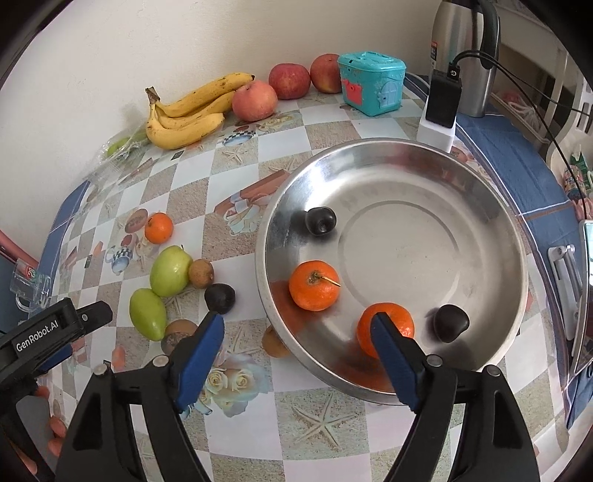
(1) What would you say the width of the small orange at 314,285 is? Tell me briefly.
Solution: Something like 3.5 centimetres.
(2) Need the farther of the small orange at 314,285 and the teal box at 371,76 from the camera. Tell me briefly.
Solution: The teal box.
